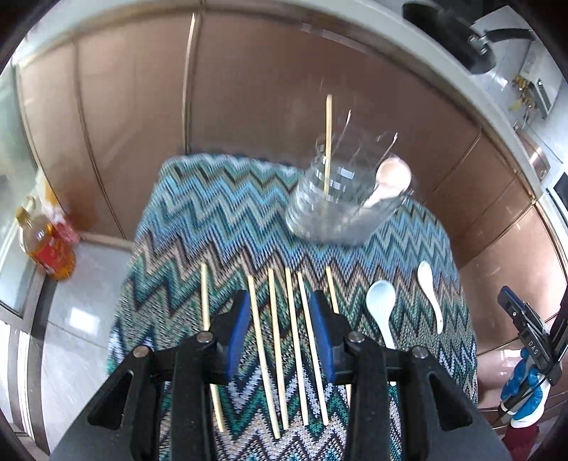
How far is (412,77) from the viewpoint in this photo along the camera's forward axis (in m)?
0.230

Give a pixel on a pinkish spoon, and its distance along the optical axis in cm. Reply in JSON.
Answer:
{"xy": [388, 181], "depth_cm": 21.9}

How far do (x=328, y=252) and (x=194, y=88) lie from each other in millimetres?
333

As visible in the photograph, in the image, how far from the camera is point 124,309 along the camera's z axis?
0.187 m

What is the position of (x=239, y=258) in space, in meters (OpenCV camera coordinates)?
(-0.051, 0.025, 0.267)

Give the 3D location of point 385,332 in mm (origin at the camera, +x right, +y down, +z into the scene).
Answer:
(140, 126, 249)

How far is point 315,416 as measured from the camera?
17.7 cm

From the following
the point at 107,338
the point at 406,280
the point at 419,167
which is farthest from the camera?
the point at 107,338

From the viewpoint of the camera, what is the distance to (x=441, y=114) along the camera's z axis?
272 mm

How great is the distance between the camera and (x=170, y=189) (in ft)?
0.954

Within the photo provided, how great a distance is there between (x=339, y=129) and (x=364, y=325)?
31.2 cm

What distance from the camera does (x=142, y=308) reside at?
19.6 cm

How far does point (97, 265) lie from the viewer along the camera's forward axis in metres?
0.598

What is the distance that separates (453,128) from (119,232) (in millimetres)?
937

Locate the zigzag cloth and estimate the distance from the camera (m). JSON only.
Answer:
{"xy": [220, 213], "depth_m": 0.298}

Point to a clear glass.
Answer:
(340,206)

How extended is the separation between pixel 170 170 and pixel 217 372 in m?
0.341

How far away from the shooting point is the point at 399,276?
0.319 meters

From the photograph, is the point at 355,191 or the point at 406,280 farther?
the point at 406,280

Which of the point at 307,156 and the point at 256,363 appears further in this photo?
the point at 307,156
